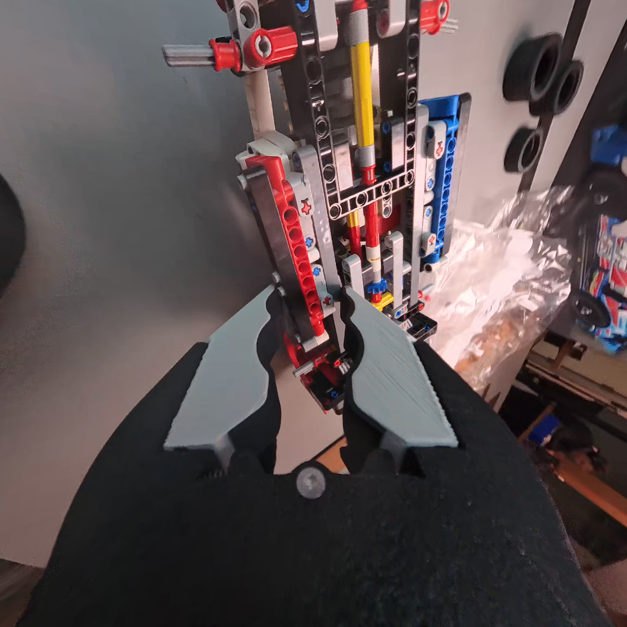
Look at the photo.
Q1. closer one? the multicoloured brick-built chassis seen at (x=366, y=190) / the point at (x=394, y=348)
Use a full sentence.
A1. Depth-wise, of the multicoloured brick-built chassis seen at (x=366, y=190) and the point at (x=394, y=348), the nearer is the point at (x=394, y=348).

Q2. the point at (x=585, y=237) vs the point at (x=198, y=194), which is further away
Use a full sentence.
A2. Depth comparison of the point at (x=585, y=237) and the point at (x=198, y=194): the farther is the point at (x=585, y=237).

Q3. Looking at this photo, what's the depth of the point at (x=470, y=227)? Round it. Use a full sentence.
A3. From the viewpoint of this photo, the point at (x=470, y=227) is 0.27 m away.

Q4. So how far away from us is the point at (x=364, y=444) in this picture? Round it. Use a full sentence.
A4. The point at (x=364, y=444) lies at roughly 0.07 m from the camera.

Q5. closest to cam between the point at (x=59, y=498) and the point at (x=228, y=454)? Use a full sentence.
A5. Of the point at (x=59, y=498) and the point at (x=228, y=454), the one in front from the camera's view is the point at (x=228, y=454).

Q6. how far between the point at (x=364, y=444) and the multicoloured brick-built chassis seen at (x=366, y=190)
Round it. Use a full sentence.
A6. The estimated distance from the multicoloured brick-built chassis seen at (x=366, y=190) to the point at (x=364, y=444) is 0.10 m.

